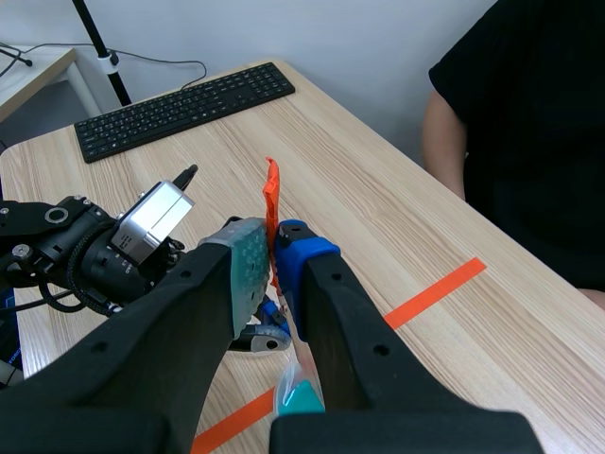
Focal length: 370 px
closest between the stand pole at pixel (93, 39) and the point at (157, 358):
the point at (157, 358)
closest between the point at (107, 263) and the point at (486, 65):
the point at (107, 263)
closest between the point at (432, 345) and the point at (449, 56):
the point at (432, 345)
